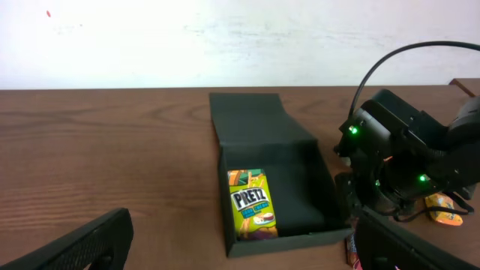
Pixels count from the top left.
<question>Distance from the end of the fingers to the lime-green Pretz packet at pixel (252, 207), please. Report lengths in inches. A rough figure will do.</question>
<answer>Roughly 15 in.</answer>
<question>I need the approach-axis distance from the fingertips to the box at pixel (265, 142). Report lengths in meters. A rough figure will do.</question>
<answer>Around 0.37 m forward.</answer>
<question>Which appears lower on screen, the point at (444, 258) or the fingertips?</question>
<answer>In the camera image, the point at (444, 258) appears lower than the fingertips.</answer>
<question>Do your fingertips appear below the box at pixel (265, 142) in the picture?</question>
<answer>Yes.</answer>
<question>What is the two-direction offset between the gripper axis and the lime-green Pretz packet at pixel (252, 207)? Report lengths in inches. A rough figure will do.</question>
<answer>Move the gripper 1 in to the right and 10 in down.</answer>
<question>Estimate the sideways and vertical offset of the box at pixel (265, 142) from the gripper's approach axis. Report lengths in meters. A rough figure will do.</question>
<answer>In the tool frame, pointing the fingers straight at the box at pixel (265, 142) calls for a shift of 0.05 m to the right and 0.16 m down.</answer>
